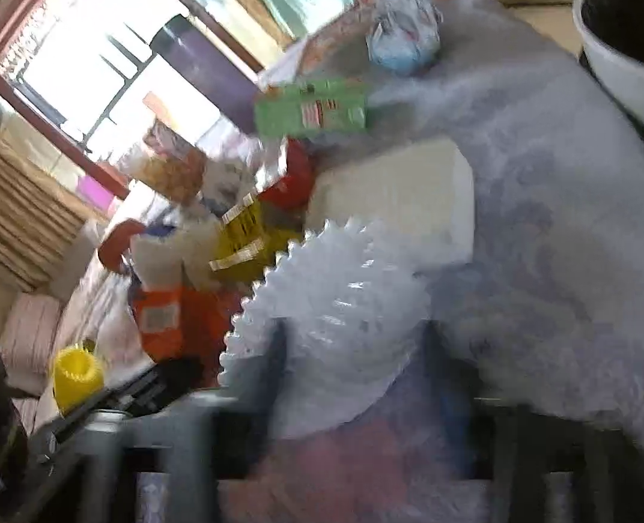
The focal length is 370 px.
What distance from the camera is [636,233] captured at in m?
0.086

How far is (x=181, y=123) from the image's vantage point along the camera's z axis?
296.8 centimetres

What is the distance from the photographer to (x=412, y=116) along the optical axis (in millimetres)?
211

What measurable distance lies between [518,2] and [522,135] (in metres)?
1.432

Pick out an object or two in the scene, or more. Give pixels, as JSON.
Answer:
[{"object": "white foam fruit net", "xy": [337, 307]}]

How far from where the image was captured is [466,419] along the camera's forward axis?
7.1 cm

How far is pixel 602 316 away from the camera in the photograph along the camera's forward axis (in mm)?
85

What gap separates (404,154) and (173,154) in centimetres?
37.0

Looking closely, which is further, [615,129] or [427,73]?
[427,73]

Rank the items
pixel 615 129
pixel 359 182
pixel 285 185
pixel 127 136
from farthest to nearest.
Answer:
pixel 127 136 > pixel 285 185 > pixel 359 182 > pixel 615 129

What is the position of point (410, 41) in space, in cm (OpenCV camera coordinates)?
(6.0, -15.4, 22.2)

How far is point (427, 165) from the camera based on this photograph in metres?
0.144

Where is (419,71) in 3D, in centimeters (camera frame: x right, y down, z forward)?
(6.9, -13.8, 23.7)

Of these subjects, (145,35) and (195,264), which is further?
(145,35)

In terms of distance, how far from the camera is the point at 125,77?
2.606 meters

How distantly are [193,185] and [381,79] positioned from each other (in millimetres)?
293

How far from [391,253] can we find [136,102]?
11.194ft

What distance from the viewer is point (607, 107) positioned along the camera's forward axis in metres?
0.109
